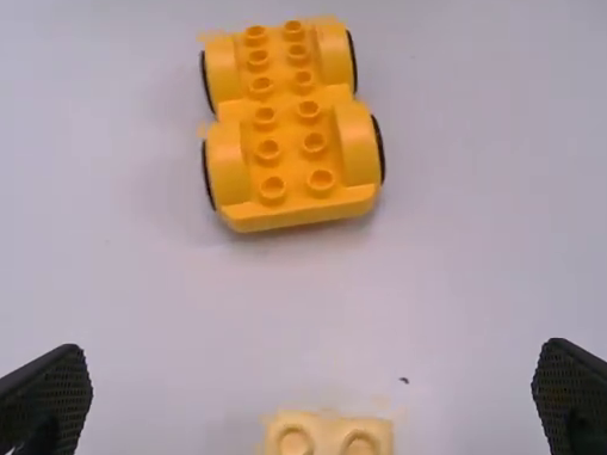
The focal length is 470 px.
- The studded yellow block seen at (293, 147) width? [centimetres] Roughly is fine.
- The studded yellow block seen at (293, 147): about 6 cm.
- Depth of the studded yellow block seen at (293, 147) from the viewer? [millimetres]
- Maybe 166 mm.
